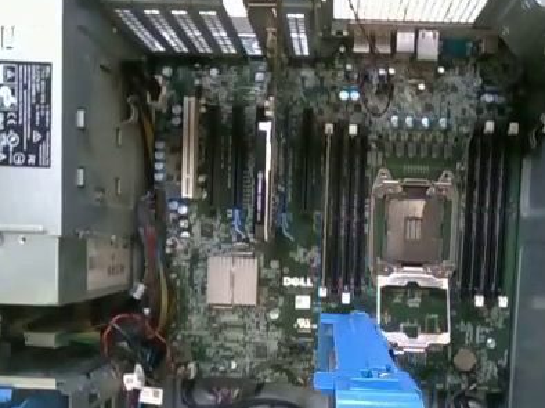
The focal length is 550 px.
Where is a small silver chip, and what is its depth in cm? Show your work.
Pixel: (233, 275)
Edges: (208, 280), (257, 280)
Span in the image = 257 - 208 = 49 px
Real span ~ 4.5 cm
Depth = focal length * real span / span in the image = 550 * 4.5 / 49 = 50.5 cm
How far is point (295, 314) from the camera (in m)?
0.497
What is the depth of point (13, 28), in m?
0.335
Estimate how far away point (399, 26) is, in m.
0.441
